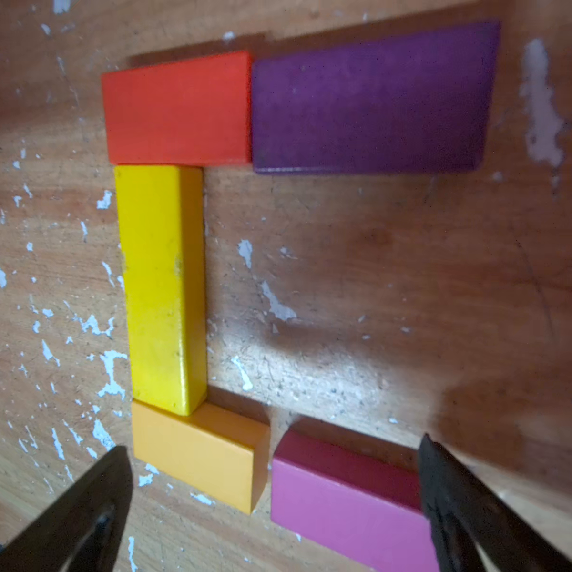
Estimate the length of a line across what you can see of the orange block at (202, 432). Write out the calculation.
Physical span ≈ 3.3 cm
Edges: (182, 481), (214, 405)
Span in pixels = √((214 - 182)² + (481 - 405)²) = 82 px
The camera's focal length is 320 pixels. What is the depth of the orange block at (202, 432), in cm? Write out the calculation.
Depth = focal length · physical span / span in pixels = 320 · 3.3 / 82 = 12.9 cm
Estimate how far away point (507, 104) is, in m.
0.08
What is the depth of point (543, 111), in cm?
7.7
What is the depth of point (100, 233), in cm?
14.8
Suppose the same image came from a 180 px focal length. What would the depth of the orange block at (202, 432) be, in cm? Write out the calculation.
Depth = focal length · physical span / span in pixels = 180 · 3.3 / 82 = 7.2 cm
